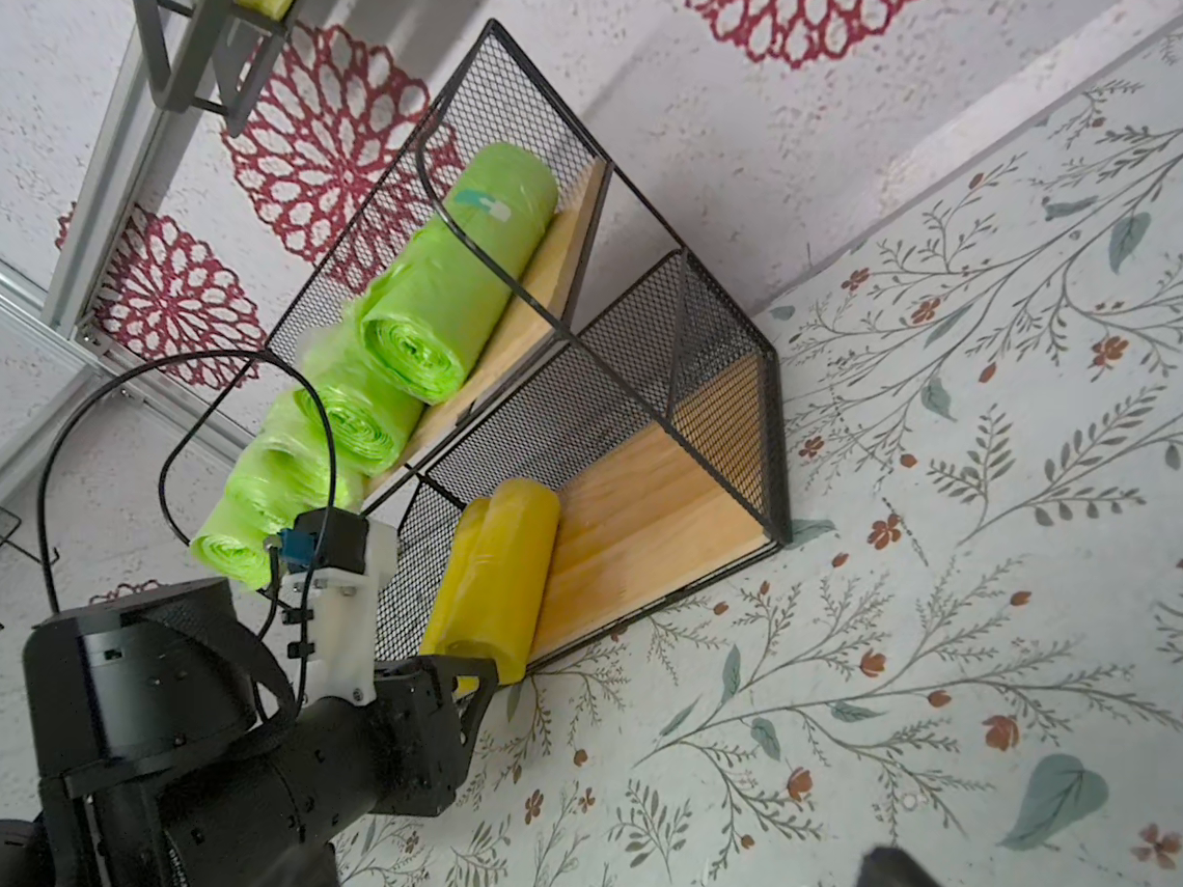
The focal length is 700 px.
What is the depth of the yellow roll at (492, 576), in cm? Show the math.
Real size: about 5.5 cm
Opposite edges: (462, 568), (542, 590)
Size in pixels = sqrt((542 - 462)^2 + (590 - 568)^2) = 83 px
Distance from the camera = focal length * real size / size in pixels = 700 * 5.5 / 83 = 46.4 cm
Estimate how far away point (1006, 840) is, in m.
0.21
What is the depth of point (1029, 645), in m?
0.24
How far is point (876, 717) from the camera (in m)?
0.27
